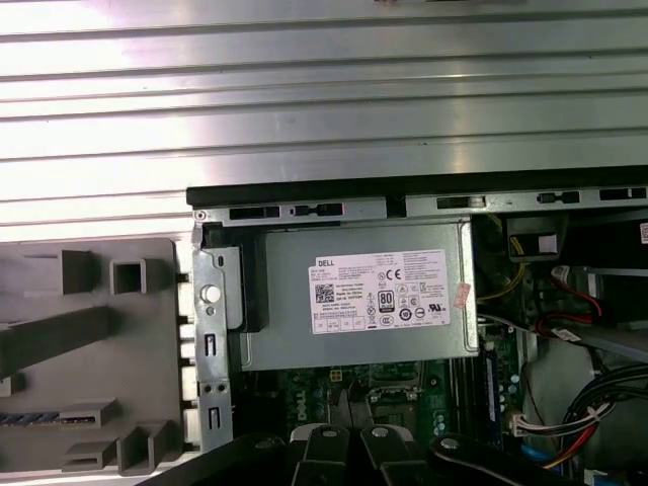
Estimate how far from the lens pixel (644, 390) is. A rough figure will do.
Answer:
roughly 12 in
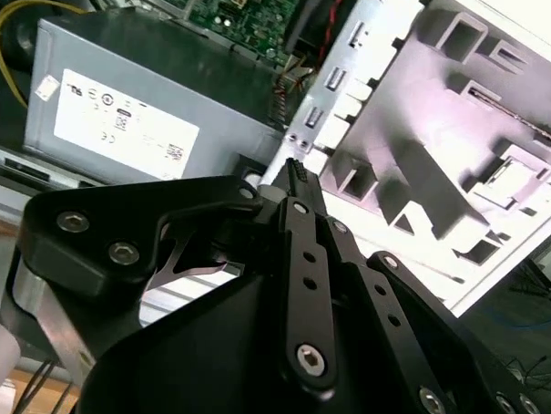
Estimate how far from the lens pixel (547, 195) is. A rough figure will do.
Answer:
roughly 16 in
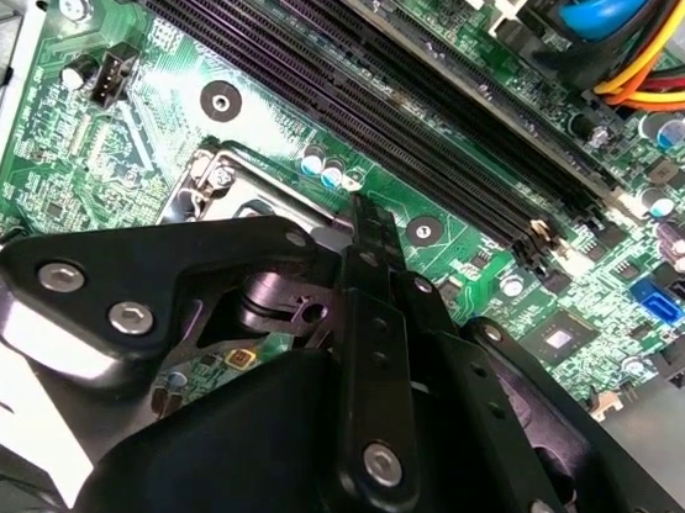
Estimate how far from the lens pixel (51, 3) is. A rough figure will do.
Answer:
roughly 5 in
